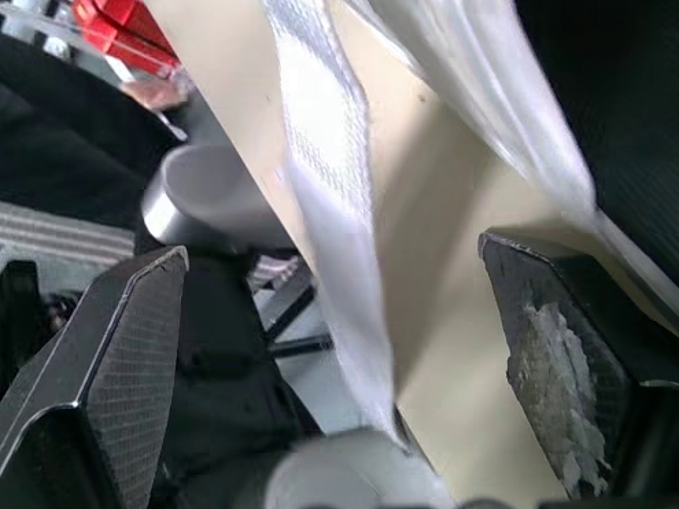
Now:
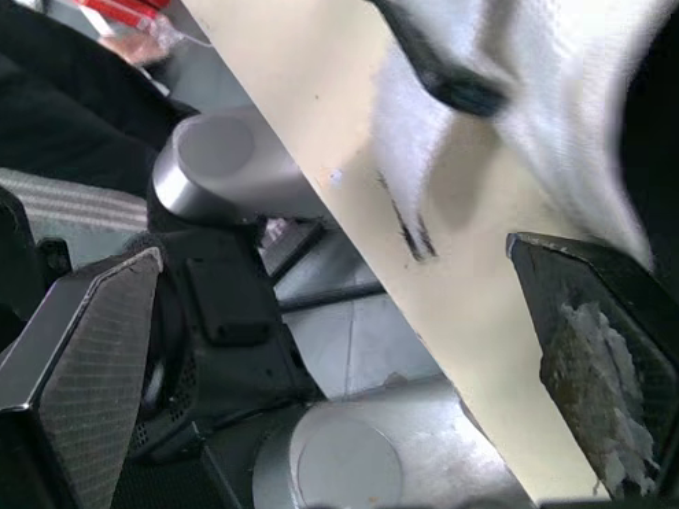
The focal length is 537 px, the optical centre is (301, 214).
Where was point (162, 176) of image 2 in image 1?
[150, 204]
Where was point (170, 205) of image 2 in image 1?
[159, 234]
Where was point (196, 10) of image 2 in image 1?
[164, 20]
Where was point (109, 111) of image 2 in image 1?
[121, 151]
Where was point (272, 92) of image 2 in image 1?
[228, 99]
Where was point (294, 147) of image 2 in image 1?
[247, 153]
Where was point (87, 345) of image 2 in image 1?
on the gripper
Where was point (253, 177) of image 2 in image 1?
[243, 205]
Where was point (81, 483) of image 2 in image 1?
on the gripper
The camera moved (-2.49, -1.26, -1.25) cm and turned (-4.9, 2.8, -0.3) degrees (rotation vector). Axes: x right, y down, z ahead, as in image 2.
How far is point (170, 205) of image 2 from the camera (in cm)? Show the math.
Same point in image 1: (159, 234)
Lens distortion: small
With the camera's turn undone = (159, 234) rotated by (4.9, -2.8, 0.3) degrees = (130, 187)
Disparity in x = 130 - 170 = -40 px
Pixels from centre = 130 - 301 = -171 px
Depth = (focal length * move right - pixels from centre * move ahead) / disparity = (537 * (-2.49) - (-171) * (-1.25)) / (-40) = (-1337.13 - 213.75) / (-40) = -1550.88 / (-40) = 38.8 cm
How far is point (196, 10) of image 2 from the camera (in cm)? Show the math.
Same point in image 1: (164, 20)
Lens distortion: small
With the camera's turn undone = (164, 20) rotated by (4.9, -2.8, 0.3) degrees = (131, -38)
Disparity in x = 131 - 196 = -65 px
Pixels from centre = 131 - 301 = -170 px
Depth = (focal length * move right - pixels from centre * move ahead) / disparity = (537 * (-2.49) - (-170) * (-1.25)) / (-65) = (-1337.13 - 212.5) / (-65) = -1549.63 / (-65) = 23.8 cm
